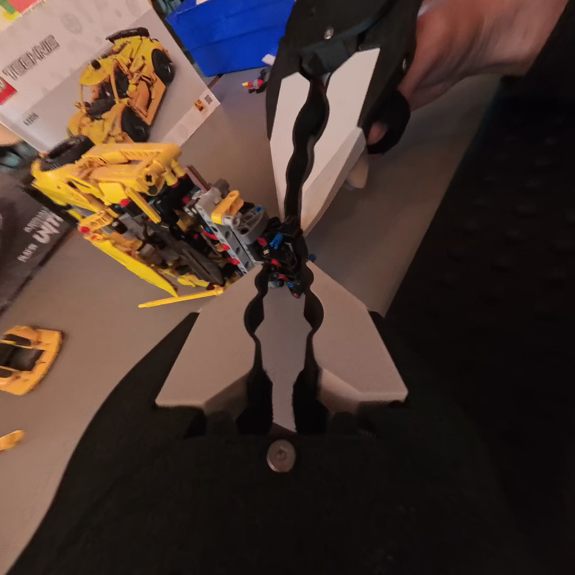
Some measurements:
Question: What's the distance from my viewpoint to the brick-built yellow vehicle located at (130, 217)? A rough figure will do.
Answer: 0.16 m

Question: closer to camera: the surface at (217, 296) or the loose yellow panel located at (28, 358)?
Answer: The surface at (217, 296)

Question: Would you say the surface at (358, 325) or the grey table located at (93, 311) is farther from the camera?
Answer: The grey table located at (93, 311)

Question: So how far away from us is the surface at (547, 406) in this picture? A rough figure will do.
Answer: 0.11 m

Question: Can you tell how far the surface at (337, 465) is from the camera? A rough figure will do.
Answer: 0.05 m

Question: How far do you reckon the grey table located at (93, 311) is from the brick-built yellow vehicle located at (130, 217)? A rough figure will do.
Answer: 0.20 m

